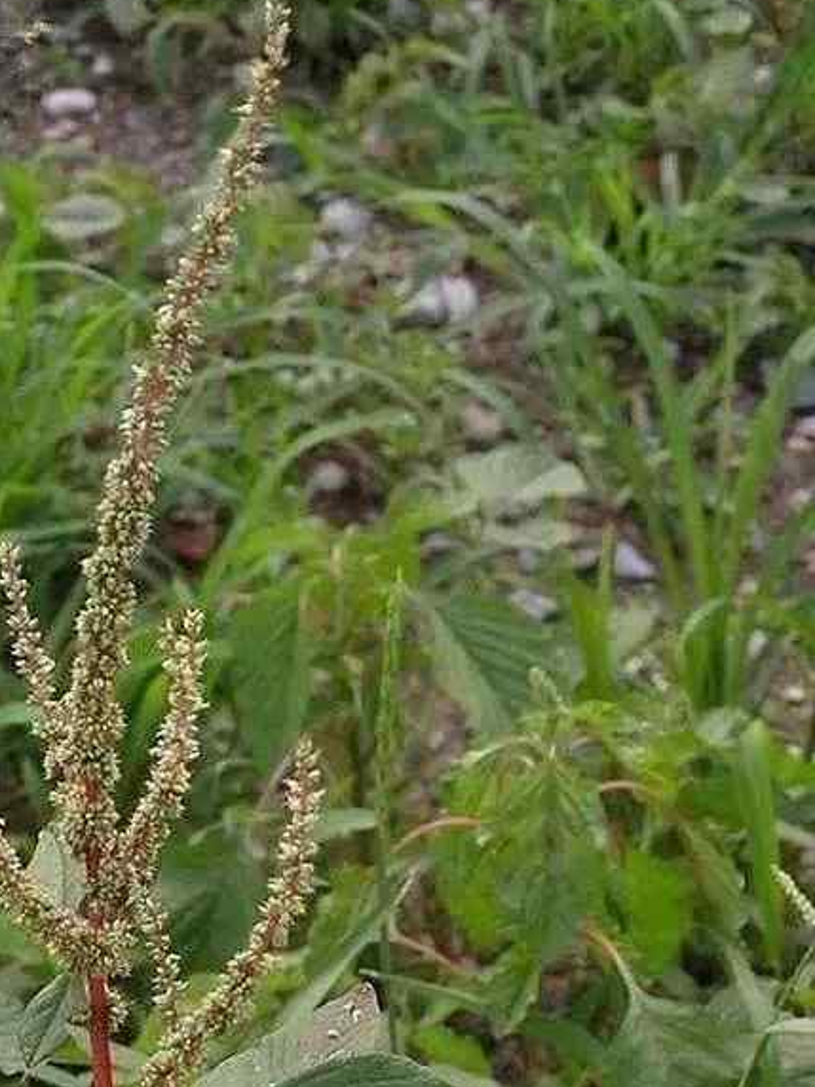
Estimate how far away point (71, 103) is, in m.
3.36
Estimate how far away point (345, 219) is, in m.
3.15
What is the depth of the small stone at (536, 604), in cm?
254.9
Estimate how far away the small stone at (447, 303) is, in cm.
303.5
